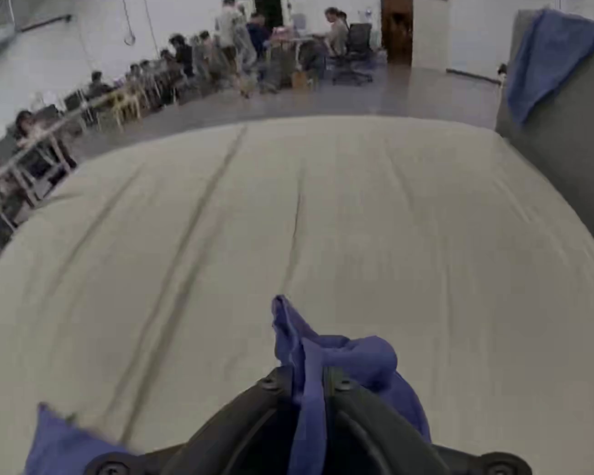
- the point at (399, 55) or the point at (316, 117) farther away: the point at (399, 55)
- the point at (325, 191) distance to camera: 51.8 cm
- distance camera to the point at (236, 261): 41.1 cm
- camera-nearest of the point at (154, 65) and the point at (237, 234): the point at (237, 234)
